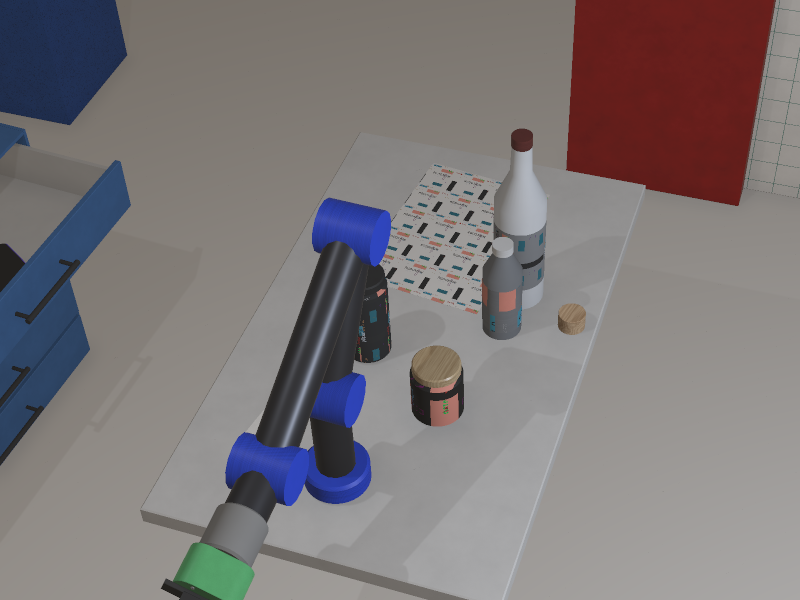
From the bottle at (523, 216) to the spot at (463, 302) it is 0.2 m.
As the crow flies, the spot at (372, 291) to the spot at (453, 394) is 0.2 m.
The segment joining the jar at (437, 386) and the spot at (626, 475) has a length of 1.0 m.
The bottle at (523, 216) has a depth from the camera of 2.0 m.
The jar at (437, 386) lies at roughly 1.9 m from the camera.
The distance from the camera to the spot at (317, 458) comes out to 1.8 m.
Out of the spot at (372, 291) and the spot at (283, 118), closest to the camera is the spot at (372, 291).
